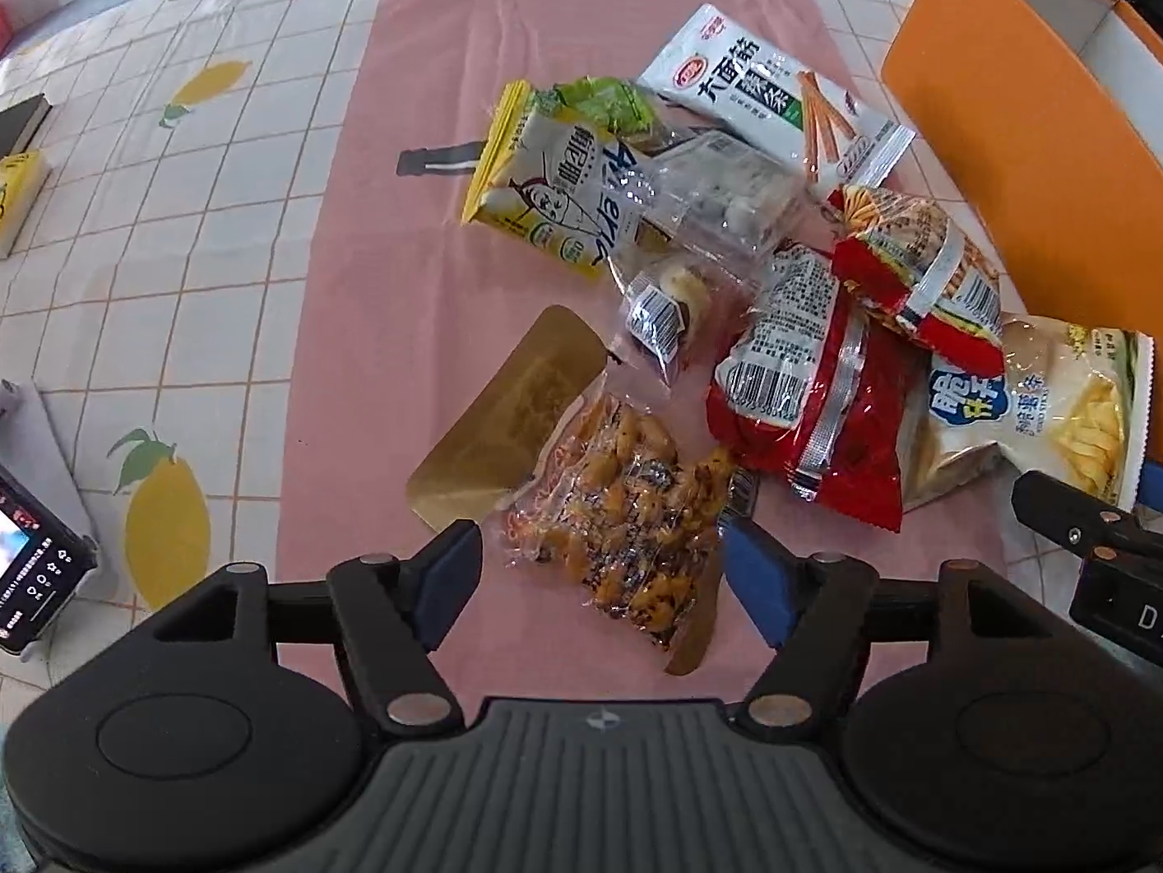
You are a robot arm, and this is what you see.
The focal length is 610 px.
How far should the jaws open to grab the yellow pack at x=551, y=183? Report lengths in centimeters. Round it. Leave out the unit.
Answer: 6
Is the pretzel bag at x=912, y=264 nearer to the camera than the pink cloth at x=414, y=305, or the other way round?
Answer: pretzel bag
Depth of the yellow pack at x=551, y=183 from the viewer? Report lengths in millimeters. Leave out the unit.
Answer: 220
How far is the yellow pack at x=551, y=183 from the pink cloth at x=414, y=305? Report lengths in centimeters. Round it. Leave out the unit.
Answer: 7
